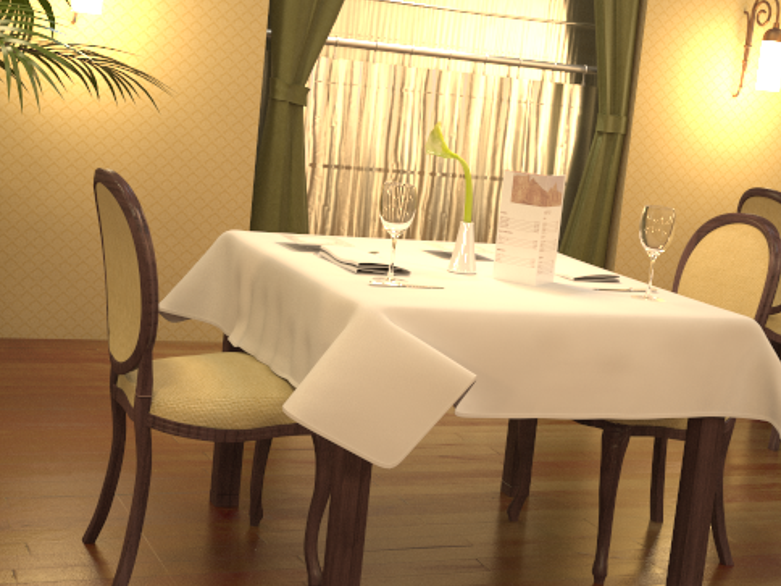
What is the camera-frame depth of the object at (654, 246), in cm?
351.5
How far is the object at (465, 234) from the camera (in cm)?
360.9
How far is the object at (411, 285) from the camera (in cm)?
330.1
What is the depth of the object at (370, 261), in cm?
355.8
